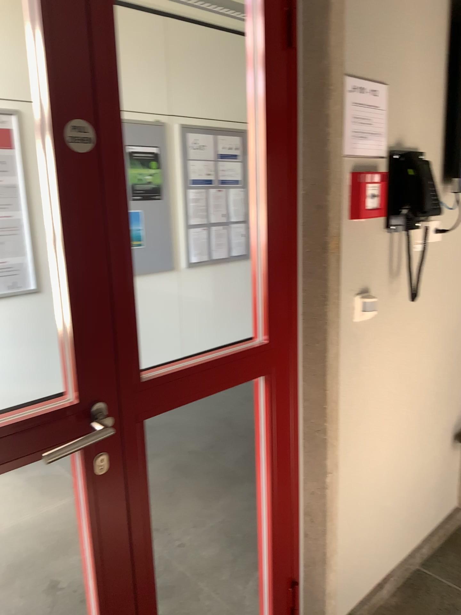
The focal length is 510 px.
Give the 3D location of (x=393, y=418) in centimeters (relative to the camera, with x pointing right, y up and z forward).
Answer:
(60, -41, 190)

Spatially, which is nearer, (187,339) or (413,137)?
(413,137)

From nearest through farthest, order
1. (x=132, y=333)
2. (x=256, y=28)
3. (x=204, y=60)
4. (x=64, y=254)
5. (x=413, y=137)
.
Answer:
(x=64, y=254)
(x=132, y=333)
(x=256, y=28)
(x=413, y=137)
(x=204, y=60)

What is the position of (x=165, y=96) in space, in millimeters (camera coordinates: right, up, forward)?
(-536, 1707, 4188)

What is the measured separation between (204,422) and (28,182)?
6.60ft

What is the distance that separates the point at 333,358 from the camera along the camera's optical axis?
1.50m

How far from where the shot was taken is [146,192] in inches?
165

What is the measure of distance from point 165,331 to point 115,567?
11.2ft

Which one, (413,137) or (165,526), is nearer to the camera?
(413,137)

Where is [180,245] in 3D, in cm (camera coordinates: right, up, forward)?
(-45, 53, 449)

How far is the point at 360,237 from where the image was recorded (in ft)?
5.16

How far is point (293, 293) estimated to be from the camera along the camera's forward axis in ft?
4.81

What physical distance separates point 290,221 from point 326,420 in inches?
23.5

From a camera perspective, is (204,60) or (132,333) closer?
(132,333)

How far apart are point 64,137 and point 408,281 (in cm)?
131

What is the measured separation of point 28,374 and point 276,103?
118 inches

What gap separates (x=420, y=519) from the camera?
2.19 m

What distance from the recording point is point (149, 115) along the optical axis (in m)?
4.10

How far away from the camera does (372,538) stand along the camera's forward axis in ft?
6.22

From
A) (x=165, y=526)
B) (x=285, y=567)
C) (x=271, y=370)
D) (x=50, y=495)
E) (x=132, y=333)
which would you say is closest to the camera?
(x=132, y=333)

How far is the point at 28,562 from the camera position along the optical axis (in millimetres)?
2182

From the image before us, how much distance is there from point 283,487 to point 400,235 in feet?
2.99

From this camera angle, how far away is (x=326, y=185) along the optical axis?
1376 millimetres
